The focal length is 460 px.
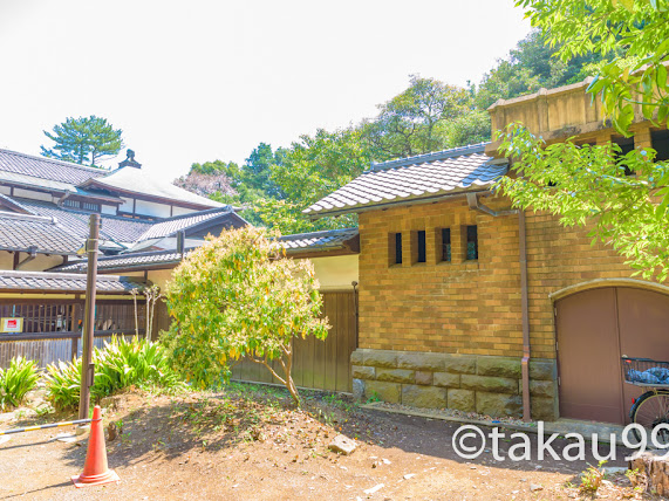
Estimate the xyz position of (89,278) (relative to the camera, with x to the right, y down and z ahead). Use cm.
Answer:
(-394, 44, 741)

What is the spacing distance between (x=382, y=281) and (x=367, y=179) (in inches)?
101

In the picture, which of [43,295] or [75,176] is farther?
[75,176]

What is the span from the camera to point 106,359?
28.2 ft

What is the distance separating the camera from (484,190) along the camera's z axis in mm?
7312

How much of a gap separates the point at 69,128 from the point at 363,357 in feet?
162

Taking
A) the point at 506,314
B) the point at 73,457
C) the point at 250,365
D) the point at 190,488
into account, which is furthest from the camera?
the point at 250,365

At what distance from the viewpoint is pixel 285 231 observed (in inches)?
757

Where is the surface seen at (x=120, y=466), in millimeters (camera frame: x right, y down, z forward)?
(-2632, 2655, 5643)

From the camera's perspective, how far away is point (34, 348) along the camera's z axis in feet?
38.4

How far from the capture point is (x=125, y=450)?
6.16 meters

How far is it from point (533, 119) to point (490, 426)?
5.21 meters

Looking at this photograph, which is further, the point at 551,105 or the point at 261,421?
the point at 551,105

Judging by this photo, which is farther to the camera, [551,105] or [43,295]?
[43,295]

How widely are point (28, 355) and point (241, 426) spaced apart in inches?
324

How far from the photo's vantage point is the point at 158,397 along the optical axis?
815cm

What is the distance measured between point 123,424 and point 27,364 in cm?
400

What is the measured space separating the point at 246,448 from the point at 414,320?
4136mm

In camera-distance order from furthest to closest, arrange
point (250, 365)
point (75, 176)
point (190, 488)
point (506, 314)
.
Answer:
point (75, 176), point (250, 365), point (506, 314), point (190, 488)

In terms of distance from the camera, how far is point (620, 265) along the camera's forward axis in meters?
6.90

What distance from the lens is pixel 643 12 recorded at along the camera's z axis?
3.63 metres

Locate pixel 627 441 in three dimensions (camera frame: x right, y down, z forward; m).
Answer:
(3.98, 2.60, 6.19)

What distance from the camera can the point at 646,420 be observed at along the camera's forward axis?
627 centimetres
